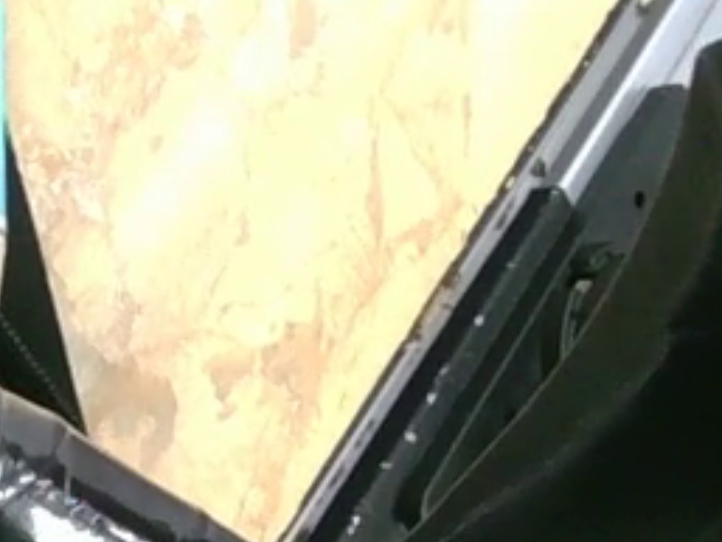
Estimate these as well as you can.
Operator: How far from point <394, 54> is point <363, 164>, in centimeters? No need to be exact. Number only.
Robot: 4
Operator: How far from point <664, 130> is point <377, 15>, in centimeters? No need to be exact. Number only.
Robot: 14
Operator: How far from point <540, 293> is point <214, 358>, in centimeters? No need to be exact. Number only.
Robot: 14
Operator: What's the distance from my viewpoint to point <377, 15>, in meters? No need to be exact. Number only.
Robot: 0.38
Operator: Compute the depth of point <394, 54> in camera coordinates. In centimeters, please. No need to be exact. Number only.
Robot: 38
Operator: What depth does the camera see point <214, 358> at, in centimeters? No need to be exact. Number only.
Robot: 33
